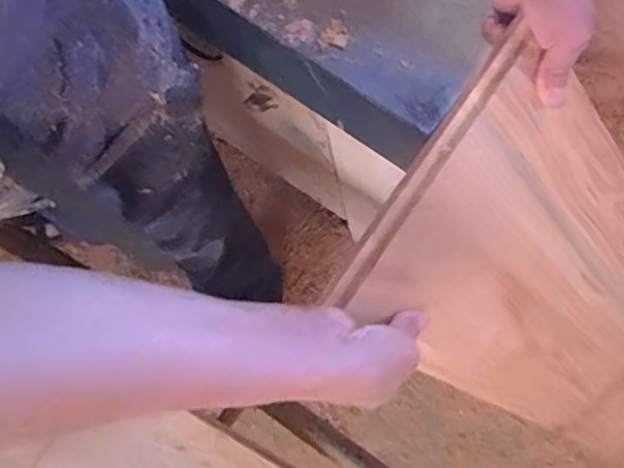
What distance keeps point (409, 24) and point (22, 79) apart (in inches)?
12.69

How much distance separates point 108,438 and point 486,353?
0.438m

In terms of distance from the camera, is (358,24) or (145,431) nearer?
(358,24)

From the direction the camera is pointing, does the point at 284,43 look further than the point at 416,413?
No

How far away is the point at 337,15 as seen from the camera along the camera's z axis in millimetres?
549

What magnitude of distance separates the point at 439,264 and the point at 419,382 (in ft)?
2.610

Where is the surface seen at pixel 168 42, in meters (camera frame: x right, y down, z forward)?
(-0.124, -0.175, 0.558)

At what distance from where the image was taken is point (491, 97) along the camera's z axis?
430 millimetres

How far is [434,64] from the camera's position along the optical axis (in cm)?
52.5

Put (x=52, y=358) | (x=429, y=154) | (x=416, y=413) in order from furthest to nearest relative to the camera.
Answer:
(x=416, y=413)
(x=429, y=154)
(x=52, y=358)

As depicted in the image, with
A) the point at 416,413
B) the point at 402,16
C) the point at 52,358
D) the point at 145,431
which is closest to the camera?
the point at 52,358

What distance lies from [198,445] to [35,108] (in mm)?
449

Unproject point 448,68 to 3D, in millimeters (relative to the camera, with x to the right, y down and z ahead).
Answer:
(127, -153, 520)

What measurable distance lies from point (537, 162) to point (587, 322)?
10.20 inches

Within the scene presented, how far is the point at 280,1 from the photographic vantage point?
0.562 meters

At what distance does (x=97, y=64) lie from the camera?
47.4 cm

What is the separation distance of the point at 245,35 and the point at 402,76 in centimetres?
16.8

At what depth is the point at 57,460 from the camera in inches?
28.43

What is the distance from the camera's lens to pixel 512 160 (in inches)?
18.52

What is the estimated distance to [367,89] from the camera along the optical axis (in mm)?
521

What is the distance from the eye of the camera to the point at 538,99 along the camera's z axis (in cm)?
45.1

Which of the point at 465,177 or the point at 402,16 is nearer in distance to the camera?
the point at 465,177

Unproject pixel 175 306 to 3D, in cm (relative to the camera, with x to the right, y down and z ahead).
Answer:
(-7.4, 4.1, 36.6)
